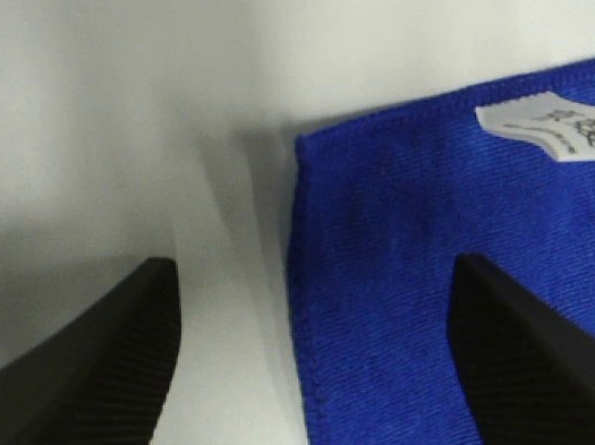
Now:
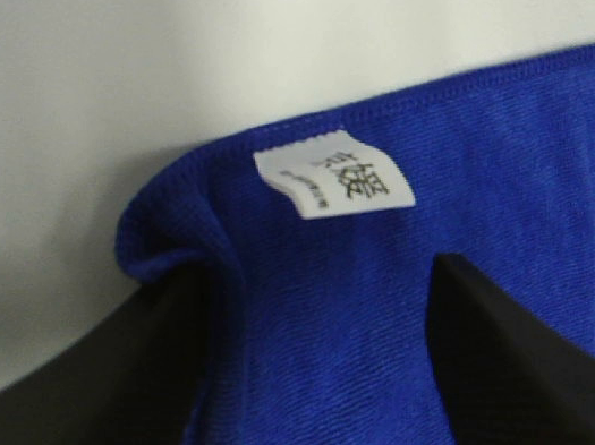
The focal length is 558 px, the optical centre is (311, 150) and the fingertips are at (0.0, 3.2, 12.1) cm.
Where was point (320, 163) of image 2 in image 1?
[545, 118]
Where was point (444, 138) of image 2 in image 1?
out of view
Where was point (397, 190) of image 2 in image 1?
out of view
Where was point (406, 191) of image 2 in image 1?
out of view
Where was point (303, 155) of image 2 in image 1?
[521, 112]
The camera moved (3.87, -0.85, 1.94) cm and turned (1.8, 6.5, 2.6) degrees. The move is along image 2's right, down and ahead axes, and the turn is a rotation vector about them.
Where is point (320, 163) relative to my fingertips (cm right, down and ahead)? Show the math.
Match in image 1: (545, 118)
Lens distortion: small
Corrected for the turn = (545, 118) rotated by (-1.8, -6.5, -2.6) degrees = (472, 128)
Parallax in x = 472 - 320 = 152 px
Pixels from centre = 472 - 311 = 161 px
Depth = (focal length · move right - pixels from centre · move ahead) / parallax = (558 · 3.87 - 161 · 1.94) / 152 = (2159.46 - 312.34) / 152 = 1847.12 / 152 = 12.2 cm
Right of the camera = (x - centre x) · depth / focal length = (320 - 311) · 12.2 / 558 = 0.2 cm
Down from the camera = (y - centre y) · depth / focal length = (163 - 150) · 12.2 / 558 = 0.3 cm
Offset = (right, down, depth) - fingertips = (0.2, 0.3, 12.2) - (0.0, 3.2, 12.1) = (0.2, -2.9, 0.1) cm
Is that point where the fingertips would close? no
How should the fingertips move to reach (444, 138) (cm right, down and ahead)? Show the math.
Match in image 1: out of view, so can't triangulate
Depth by eye ≈ 15.2 cm
Right of the camera = (x - centre x) · depth / focal length = (444 - 311) · 15.2 / 558 = 3.6 cm
Down from the camera = (y - centre y) · depth / focal length = (138 - 150) · 15.2 / 558 = -0.3 cm
Offset = (right, down, depth) - fingertips = (3.6, -0.3, 15.2) - (0.0, 3.2, 12.1) = (3.6, -3.5, 3.1) cm
Is that point where the fingertips would close? no
